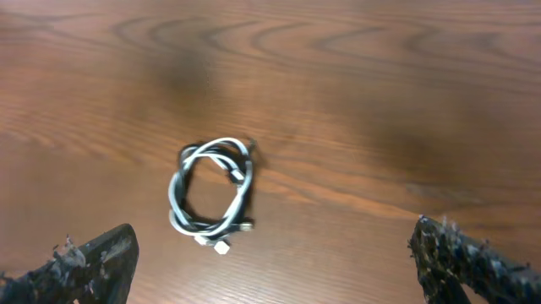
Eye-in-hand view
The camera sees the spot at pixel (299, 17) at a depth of 45.5 centimeters.
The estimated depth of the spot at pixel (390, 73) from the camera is 39.1 centimeters.
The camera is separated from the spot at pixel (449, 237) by 8.1 centimeters.
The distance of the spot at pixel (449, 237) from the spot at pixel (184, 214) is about 33.3 centimeters.
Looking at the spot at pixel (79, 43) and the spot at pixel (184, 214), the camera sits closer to the spot at pixel (184, 214).
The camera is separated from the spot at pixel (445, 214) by 32.0 centimeters.
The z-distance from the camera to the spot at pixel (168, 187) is 40.0 centimeters.
